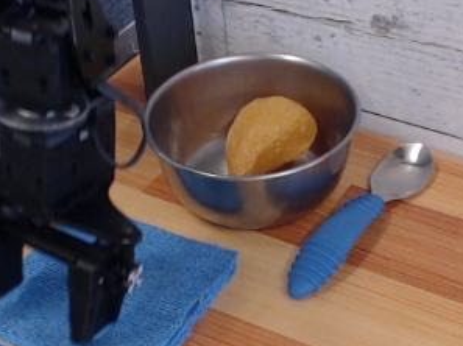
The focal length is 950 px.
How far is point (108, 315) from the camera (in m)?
0.45
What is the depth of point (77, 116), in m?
0.39
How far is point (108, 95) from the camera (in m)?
0.41
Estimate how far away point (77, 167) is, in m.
0.41
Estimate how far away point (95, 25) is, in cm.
38.0
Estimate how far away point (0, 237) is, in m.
0.45
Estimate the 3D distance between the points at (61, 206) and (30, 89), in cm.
5.6
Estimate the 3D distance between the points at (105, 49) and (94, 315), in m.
0.12
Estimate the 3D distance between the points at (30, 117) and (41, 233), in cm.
6.4
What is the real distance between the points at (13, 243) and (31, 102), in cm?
10.0
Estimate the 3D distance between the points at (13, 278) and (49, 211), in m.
0.08
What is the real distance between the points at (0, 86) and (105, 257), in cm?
8.3
